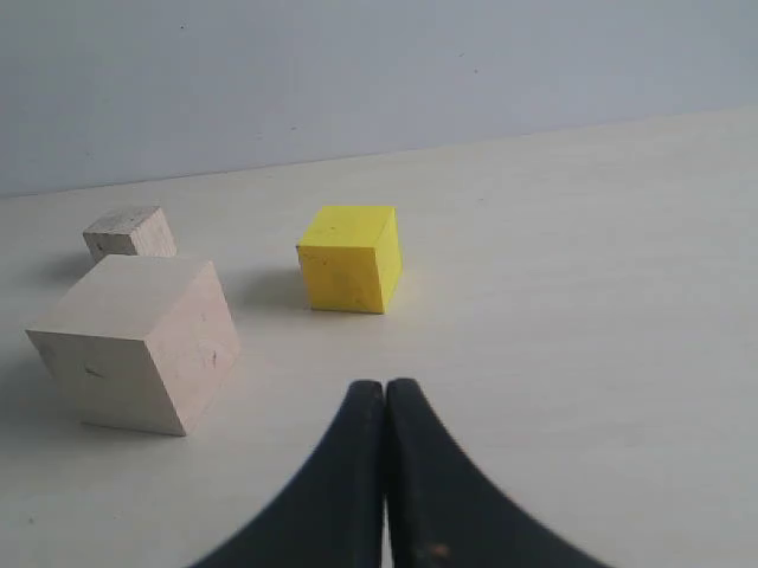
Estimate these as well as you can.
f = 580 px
how much to nudge the hand left or right for the large cube at column 137, row 343
A rough figure will do. Say it as you would aloud. one hundred thirty millimetres left
Is the smallest cube at column 133, row 231 beyond where the jaws end up after a 600 millimetres advance along their pointing direction? no
After a 300 millimetres push forward along its pointing axis, is the end effector still shy of the large cube at column 137, row 343? no
Looking at the gripper, is the smallest cube at column 133, row 231 off to its left or its right? left
